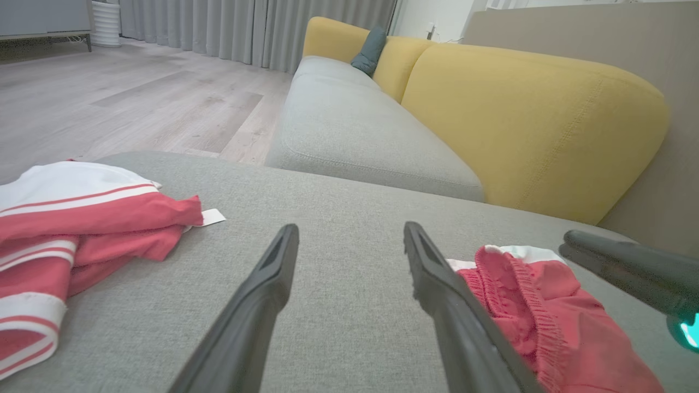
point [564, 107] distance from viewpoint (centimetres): 57.7
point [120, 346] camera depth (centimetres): 16.1
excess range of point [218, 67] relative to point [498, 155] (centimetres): 198.5
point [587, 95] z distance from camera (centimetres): 54.9
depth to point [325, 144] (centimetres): 61.5
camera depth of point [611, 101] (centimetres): 53.3
